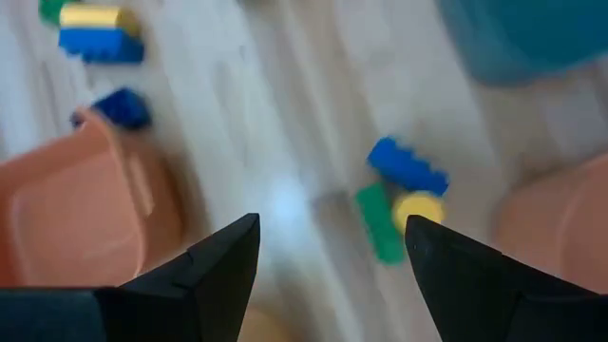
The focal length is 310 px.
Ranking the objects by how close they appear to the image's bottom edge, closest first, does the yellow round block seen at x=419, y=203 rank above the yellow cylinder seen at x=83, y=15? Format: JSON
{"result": "yes"}
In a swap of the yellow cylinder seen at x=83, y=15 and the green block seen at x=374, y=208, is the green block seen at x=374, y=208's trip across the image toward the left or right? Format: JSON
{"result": "left"}
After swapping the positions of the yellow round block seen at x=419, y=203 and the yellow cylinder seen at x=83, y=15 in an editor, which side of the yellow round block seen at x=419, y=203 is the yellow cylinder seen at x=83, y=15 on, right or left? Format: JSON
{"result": "right"}
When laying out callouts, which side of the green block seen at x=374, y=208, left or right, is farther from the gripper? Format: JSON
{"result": "right"}
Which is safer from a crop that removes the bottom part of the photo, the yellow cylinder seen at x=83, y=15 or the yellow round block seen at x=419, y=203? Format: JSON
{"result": "the yellow cylinder"}
